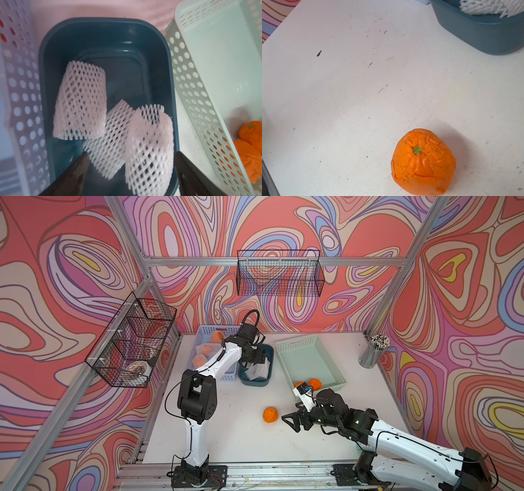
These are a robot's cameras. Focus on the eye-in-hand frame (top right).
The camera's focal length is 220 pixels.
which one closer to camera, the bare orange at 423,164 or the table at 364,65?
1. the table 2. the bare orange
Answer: 2
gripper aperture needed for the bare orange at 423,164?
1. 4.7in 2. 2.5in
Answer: 2
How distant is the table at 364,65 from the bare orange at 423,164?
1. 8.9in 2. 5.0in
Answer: 1
